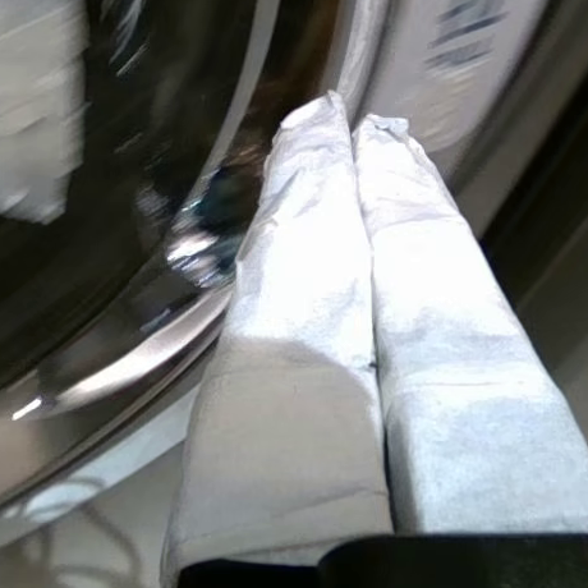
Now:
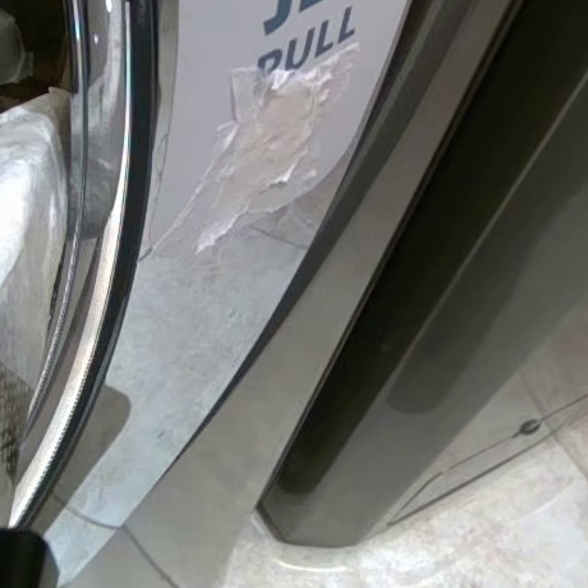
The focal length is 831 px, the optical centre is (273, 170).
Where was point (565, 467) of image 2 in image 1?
out of view
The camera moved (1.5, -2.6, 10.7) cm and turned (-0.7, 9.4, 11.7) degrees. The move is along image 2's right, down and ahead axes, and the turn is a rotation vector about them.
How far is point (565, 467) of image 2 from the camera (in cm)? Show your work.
Match in image 1: out of view, so can't triangulate
Estimated depth ≈ 71.0 cm
